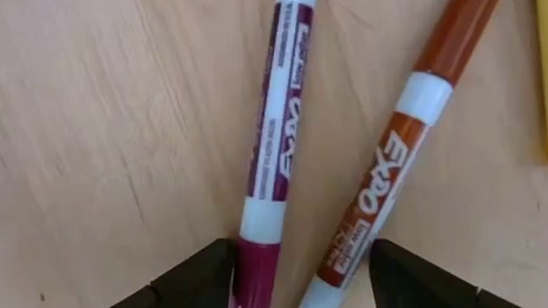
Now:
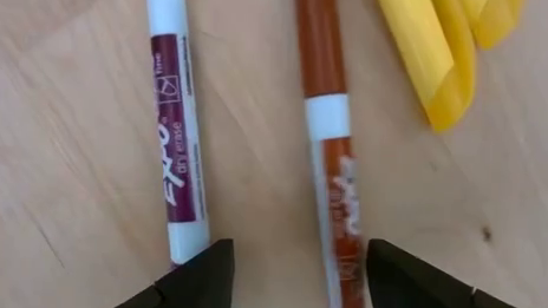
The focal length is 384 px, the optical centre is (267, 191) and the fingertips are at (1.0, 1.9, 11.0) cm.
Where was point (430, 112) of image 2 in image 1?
out of view
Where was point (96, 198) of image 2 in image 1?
[196, 156]
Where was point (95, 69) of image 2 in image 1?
[232, 20]
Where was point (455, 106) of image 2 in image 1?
out of view
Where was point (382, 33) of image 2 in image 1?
[525, 46]
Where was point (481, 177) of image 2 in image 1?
out of view
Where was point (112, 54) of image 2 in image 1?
[254, 10]
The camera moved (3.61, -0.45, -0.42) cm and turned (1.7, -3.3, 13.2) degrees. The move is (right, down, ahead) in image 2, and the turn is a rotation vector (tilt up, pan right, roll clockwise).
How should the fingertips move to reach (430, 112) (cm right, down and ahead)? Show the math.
In image 1: out of view, so can't triangulate
Depth by eye: about 10.1 cm
Right of the camera = (x - centre x) * depth / focal length = (430 - 267) * 10.1 / 384 = 4.3 cm
Down from the camera = (y - centre y) * depth / focal length = (112 - 191) * 10.1 / 384 = -2.1 cm
From the fingertips = (right, down, depth) - fingertips = (4.3, -2.1, 10.1) - (1.0, 1.9, 11.0) = (3.3, -4.0, -0.9) cm
Between the fingers? no
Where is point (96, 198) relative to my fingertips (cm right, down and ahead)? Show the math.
In image 1: (196, 156)
Lens distortion: small
Without the rotation = (196, 156) rotated by (-1.7, 3.3, -13.2) degrees = (214, 182)
Parallax in x = 214 - 96 = 118 px
Pixels from centre = 214 - 267 = -53 px
Depth = (focal length * move right - pixels from centre * move ahead) / parallax = (384 * 3.61 - (-53) * (-0.42)) / 118 = (1386.24 - 22.26) / 118 = 1363.98 / 118 = 11.6 cm
Right of the camera = (x - centre x) * depth / focal length = (96 - 267) * 11.6 / 384 = -5.2 cm
Down from the camera = (y - centre y) * depth / focal length = (198 - 191) * 11.6 / 384 = 0.2 cm
From the fingertips = (right, down, depth) - fingertips = (-5.2, 0.2, 11.6) - (1.0, 1.9, 11.0) = (-6.2, -1.7, 0.6) cm
Between the fingers? no
